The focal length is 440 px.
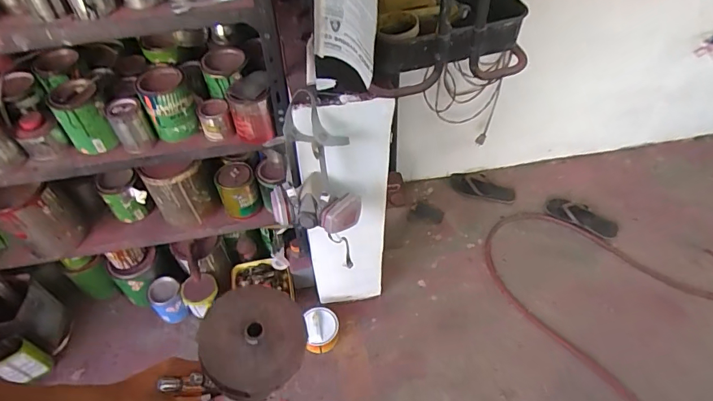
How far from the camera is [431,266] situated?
1.68 m

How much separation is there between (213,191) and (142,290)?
55.1cm

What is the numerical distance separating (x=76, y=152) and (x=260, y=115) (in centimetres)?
48.3

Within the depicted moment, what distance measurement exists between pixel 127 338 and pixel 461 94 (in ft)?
4.93

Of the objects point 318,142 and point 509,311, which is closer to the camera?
point 318,142

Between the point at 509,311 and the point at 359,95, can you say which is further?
the point at 509,311

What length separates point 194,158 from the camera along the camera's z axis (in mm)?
1114

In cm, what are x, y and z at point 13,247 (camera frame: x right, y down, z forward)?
(-97.5, 13.2, 125.3)

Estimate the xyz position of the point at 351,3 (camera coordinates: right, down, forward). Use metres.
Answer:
(-0.008, -0.314, 0.701)

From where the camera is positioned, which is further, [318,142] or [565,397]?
[565,397]

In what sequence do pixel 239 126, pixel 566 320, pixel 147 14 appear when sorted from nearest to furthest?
pixel 147 14 < pixel 239 126 < pixel 566 320

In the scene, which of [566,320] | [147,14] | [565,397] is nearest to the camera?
[147,14]

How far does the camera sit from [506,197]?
6.108ft

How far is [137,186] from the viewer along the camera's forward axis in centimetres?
125.8

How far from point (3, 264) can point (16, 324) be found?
22.1 cm

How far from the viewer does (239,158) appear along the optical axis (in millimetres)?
1295

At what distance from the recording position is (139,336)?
162.6cm

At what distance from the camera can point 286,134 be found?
95.8cm

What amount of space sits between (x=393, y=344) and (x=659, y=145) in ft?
5.25

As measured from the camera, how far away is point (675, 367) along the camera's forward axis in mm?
1463

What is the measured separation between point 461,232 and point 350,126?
98.5 cm

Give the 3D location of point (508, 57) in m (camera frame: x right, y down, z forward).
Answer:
(0.458, -0.431, 1.326)

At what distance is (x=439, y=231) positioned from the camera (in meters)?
1.80
